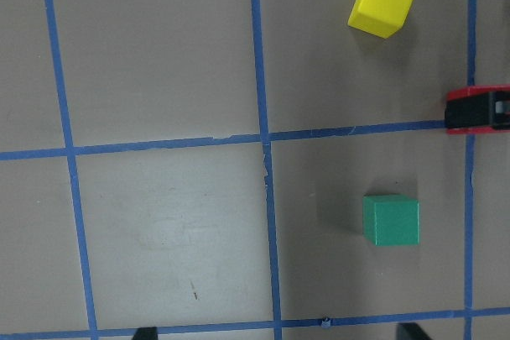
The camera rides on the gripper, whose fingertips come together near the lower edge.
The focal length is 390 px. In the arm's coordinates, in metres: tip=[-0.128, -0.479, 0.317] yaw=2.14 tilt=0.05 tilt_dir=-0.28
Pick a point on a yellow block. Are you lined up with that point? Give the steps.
Yellow block: pixel (380, 11)
Spot straight below the gripper: (263, 204)
Gap right in the image ≈ 0.118 m
Gap up in the image ≈ 0.208 m
Image right, in the arm's axes = (cos(yaw), sin(yaw)) = (cos(2.14), sin(2.14)) = (-0.539, 0.842)
Image up, in the arm's axes = (-sin(yaw), cos(yaw)) = (-0.842, -0.539)
Move = gap right · image right + gap up · image up = 0.118 · (-0.539, 0.842) + 0.208 · (-0.842, -0.539) = (-0.239, -0.013) m
New position = tip + move = (-0.128, -0.479) + (-0.239, -0.013) = (-0.367, -0.492) m
Distance to move = √((-0.239)² + (-0.013)²) = 0.239 m
Lined up (within 0.02 m)? 0.239 ≥ 0.02, so no
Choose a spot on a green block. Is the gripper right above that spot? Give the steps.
Green block: pixel (389, 215)
Spot straight below the gripper: (263, 204)
Gap right in the image ≈ 0.138 m
Gap up in the image ≈ -0.005 m
Image right, in the arm's axes = (cos(yaw), sin(yaw)) = (cos(2.14), sin(2.14)) = (-0.539, 0.842)
Image up, in the arm's axes = (-sin(yaw), cos(yaw)) = (-0.842, -0.539)
Move = gap right · image right + gap up · image up = 0.138 · (-0.539, 0.842) + (-0.005) · (-0.842, -0.539) = (-0.070, 0.119) m
New position = tip + move = (-0.128, -0.479) + (-0.070, 0.119) = (-0.198, -0.360) m
Distance to move = √((-0.070)² + 0.119²) = 0.138 m
Lined up (within 0.02 m)? 0.138 ≥ 0.02, so no
